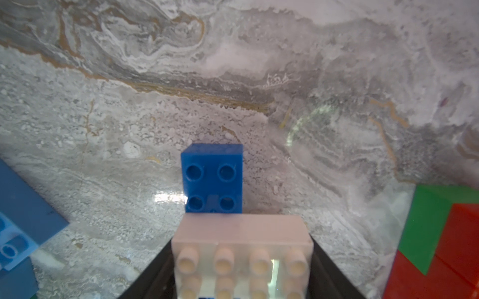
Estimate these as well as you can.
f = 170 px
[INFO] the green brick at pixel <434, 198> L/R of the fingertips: Right.
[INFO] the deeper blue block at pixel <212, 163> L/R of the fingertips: Left.
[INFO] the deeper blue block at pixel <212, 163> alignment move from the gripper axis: 1.5 centimetres to the left and 4.2 centimetres up.
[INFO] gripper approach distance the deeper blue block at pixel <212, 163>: 1.0 centimetres.
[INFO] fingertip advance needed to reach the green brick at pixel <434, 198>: 1.4 centimetres.
